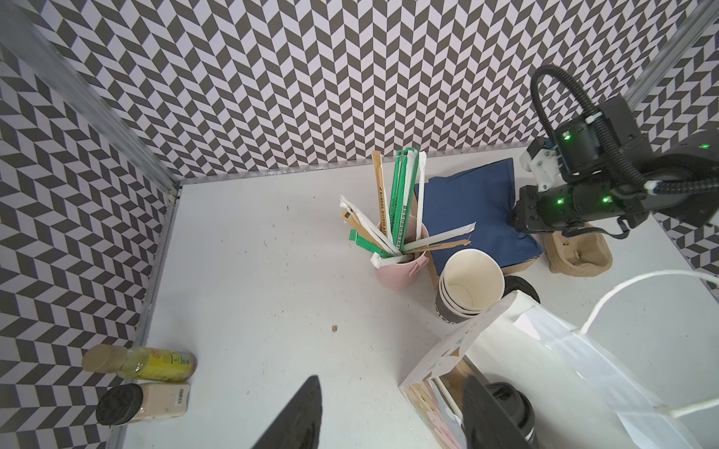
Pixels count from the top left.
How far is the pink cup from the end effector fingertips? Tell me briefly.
I'd put it at 36.0 cm.
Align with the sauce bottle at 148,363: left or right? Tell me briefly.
My answer: left.
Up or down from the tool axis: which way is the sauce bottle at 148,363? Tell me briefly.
Go down.
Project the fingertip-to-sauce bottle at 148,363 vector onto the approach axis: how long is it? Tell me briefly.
Something like 17.4 cm.
